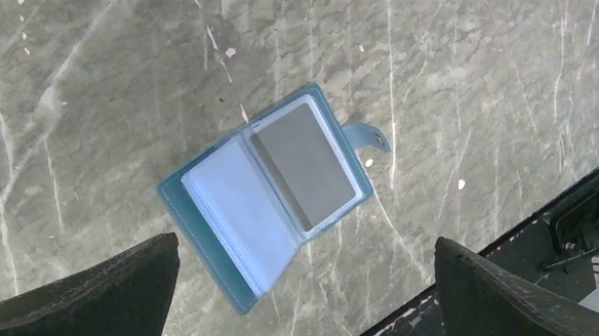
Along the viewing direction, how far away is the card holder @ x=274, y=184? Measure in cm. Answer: roughly 32.7 cm
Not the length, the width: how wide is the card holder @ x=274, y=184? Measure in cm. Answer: roughly 10.2 cm
